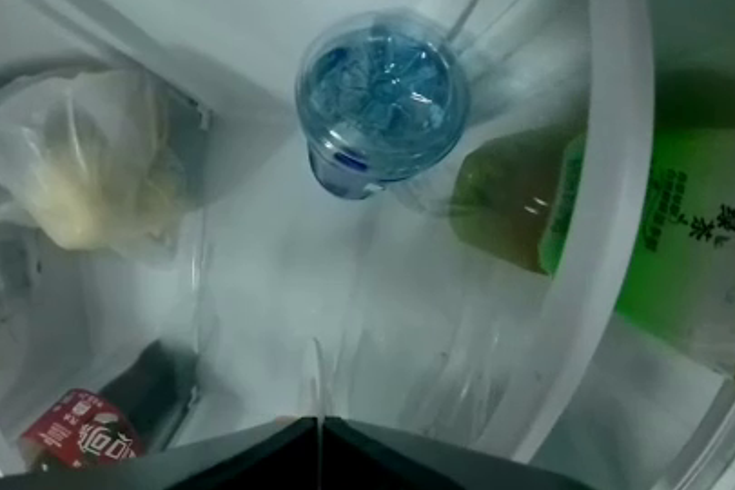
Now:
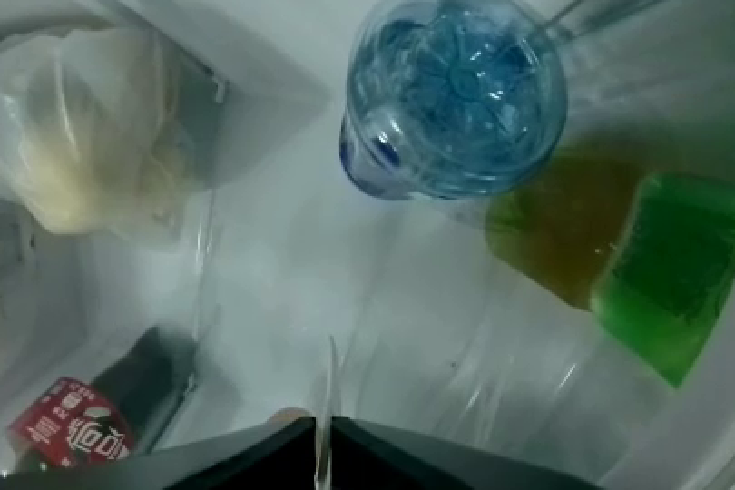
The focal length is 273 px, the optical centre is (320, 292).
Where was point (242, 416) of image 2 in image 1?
[246, 421]
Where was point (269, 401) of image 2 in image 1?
[270, 408]
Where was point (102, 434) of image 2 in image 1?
[111, 439]
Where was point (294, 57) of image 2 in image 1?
[265, 85]
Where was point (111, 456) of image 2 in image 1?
[120, 459]
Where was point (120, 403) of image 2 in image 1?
[128, 413]
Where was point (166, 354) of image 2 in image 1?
[168, 367]
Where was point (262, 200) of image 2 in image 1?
[248, 214]
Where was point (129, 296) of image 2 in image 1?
[131, 314]
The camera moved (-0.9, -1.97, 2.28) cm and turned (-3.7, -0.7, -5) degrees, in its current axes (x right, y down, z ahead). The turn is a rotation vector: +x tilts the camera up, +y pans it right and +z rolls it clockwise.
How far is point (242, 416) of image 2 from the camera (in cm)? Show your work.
Match in image 1: (246, 421)
Lens distortion: too large to triangulate
Estimated depth ≈ 36.0 cm
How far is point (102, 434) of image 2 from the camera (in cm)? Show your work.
Match in image 1: (111, 439)
Lens distortion: too large to triangulate
Estimated depth ≈ 18.7 cm
